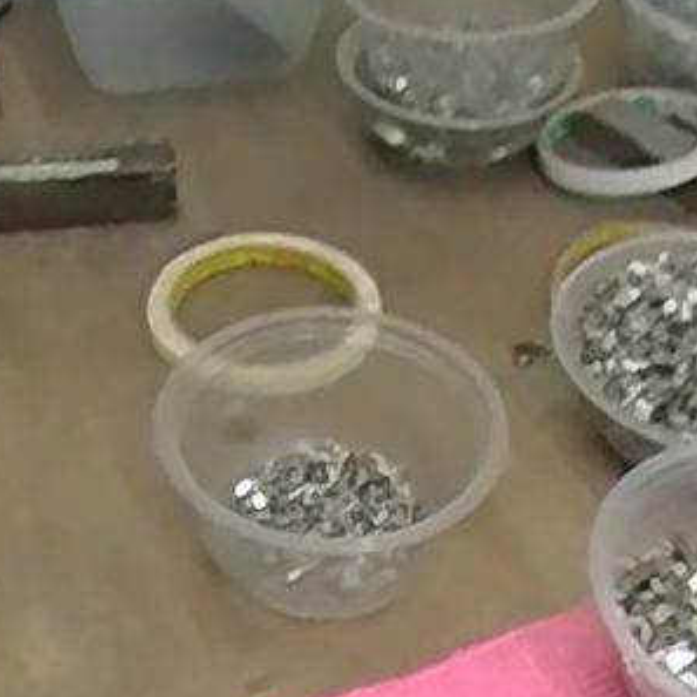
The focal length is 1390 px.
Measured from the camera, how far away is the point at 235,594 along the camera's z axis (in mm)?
480

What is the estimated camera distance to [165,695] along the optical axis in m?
0.451

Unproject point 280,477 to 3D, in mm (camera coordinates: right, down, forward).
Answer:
(-25, 48, 515)

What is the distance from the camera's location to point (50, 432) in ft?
1.778

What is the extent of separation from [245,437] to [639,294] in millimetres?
158

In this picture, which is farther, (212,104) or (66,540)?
(212,104)

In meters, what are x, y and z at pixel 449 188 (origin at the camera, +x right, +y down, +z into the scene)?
(0.047, -0.075, 0.665)

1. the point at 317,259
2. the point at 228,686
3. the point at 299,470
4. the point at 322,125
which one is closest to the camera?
the point at 228,686

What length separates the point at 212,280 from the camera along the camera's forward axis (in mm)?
610

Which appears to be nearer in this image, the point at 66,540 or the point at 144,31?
the point at 66,540

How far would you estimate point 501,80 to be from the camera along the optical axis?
25.94 inches

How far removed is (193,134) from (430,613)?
0.300 meters

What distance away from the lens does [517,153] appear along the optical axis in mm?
672

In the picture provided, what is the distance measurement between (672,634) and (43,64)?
18.59 inches

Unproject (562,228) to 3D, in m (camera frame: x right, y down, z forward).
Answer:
(0.097, -0.054, 0.646)

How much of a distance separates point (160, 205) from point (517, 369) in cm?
17.9

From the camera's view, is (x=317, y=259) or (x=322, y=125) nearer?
(x=317, y=259)

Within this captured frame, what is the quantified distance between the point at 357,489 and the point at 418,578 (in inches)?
1.67

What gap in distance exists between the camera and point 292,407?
1.814 feet

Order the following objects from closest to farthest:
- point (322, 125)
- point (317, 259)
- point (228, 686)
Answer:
point (228, 686), point (317, 259), point (322, 125)

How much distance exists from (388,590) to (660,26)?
1.140 feet

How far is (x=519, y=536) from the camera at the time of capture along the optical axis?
0.510 meters

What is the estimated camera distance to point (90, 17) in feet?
2.213
